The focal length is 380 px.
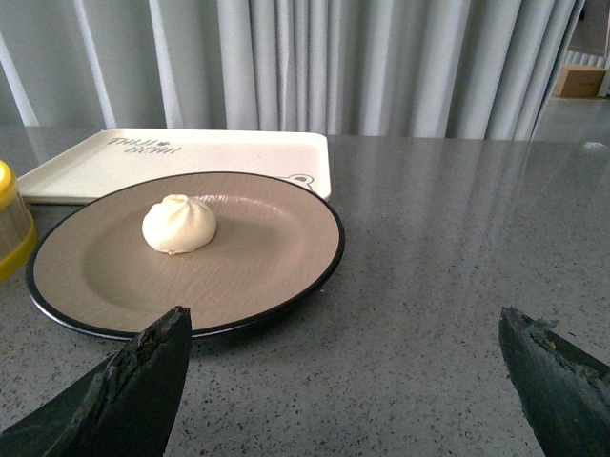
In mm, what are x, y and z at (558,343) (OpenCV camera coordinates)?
(55, 24, 82)

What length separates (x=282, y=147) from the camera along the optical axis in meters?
0.613

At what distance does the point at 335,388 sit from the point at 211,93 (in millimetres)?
617

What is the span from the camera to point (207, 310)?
9.05 inches

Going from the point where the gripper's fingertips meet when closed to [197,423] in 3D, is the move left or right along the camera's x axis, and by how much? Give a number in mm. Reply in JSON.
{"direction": "left", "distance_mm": 67}

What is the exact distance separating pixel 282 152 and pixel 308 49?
0.607ft

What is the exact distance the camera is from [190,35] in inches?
24.61

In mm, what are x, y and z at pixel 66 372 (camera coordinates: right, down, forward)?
(-149, 87, 234)

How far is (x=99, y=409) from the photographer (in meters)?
0.065

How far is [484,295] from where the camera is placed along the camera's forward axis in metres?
0.305

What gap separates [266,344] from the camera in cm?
25.6

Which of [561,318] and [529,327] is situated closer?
[529,327]

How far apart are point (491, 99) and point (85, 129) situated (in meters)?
0.738

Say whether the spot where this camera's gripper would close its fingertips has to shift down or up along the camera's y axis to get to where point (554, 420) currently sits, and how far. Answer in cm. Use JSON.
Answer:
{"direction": "down", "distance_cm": 1.7}

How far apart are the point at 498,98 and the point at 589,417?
2.345 feet

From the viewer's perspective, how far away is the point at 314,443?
198 millimetres

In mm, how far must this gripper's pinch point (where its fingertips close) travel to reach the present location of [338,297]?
203

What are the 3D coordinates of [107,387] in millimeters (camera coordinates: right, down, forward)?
(-36, 28, 69)

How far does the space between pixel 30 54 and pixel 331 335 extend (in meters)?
0.741

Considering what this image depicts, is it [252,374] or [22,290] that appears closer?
[252,374]

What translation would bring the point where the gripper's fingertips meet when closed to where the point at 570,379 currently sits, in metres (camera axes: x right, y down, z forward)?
(0.045, 0.007, -0.026)

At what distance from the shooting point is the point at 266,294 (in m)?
0.242

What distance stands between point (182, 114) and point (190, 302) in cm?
51.5

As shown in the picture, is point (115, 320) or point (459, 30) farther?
point (459, 30)

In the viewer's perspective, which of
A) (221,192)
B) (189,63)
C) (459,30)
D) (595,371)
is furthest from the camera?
(189,63)

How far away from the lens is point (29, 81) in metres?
0.671

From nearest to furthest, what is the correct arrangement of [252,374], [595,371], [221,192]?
[595,371]
[252,374]
[221,192]
